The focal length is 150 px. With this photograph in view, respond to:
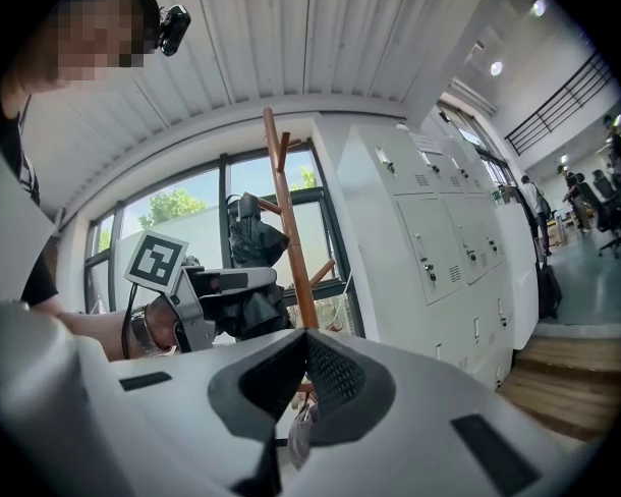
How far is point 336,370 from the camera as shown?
0.069 meters

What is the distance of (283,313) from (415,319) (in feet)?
1.862

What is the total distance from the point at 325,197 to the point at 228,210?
0.825 metres

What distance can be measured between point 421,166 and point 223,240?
1.395m

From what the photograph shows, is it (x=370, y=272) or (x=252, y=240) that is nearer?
(x=252, y=240)

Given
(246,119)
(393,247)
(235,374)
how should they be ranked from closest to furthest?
(235,374), (393,247), (246,119)

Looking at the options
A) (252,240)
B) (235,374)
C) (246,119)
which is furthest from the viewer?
(246,119)

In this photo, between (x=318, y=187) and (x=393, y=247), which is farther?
(x=318, y=187)

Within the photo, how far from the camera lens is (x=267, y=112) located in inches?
15.93

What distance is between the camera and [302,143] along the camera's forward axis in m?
1.481

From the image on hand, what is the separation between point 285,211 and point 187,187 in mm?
1640

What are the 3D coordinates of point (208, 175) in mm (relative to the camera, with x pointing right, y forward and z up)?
(-1047, 1324, 752)

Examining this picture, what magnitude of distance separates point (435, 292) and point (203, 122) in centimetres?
203.7

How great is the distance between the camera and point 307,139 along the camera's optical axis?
1456 mm

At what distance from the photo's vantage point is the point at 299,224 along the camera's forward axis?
137.2cm

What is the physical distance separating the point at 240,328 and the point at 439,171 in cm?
102.7

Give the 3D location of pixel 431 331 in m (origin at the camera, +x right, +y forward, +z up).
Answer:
(0.457, 0.451, -0.312)

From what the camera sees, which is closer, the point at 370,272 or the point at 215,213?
the point at 370,272

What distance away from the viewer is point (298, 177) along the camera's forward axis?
4.704 ft

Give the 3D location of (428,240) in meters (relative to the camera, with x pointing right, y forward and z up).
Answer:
(0.469, 0.528, 0.032)

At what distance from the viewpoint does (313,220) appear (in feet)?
4.578

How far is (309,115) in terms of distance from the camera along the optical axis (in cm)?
121.8

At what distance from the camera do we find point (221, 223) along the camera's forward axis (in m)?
1.161
